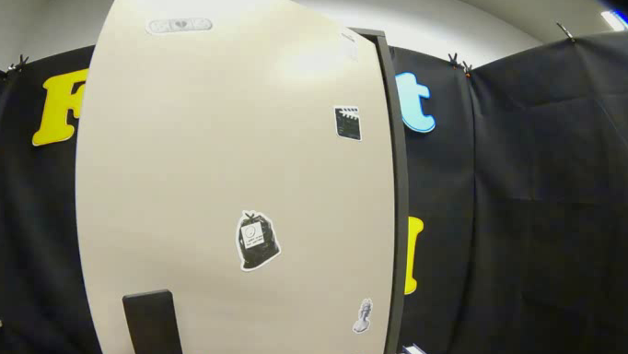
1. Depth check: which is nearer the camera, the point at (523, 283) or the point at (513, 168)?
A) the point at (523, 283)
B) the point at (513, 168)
A
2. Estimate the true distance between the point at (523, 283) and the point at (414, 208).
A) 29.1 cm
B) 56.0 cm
B
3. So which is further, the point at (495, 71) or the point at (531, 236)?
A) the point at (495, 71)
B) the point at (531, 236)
A
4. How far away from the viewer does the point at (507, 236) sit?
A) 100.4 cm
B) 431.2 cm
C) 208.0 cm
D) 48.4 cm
A
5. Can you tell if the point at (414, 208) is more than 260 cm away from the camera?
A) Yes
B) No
B
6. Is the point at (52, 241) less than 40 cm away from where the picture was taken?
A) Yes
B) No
B
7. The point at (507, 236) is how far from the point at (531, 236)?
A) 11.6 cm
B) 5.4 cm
A
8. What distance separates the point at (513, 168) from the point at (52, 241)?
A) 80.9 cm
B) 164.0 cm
B
